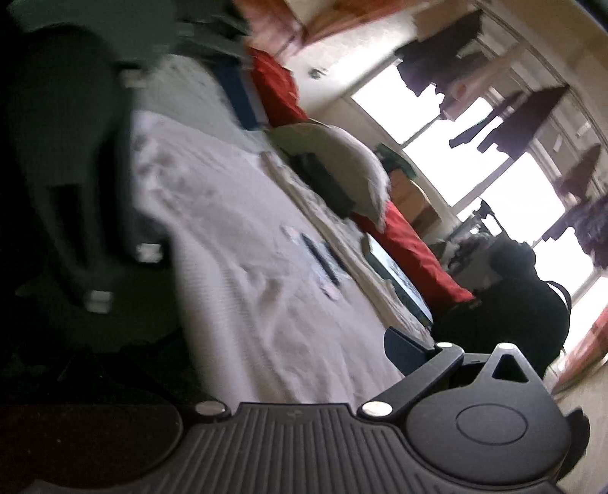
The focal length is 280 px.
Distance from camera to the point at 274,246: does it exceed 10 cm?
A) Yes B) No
A) Yes
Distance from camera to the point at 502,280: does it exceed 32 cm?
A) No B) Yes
B) Yes
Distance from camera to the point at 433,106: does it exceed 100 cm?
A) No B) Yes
B) Yes
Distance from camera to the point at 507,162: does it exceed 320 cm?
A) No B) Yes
A) No
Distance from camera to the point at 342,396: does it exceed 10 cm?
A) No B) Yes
B) Yes
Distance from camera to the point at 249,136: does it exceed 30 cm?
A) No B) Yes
B) Yes
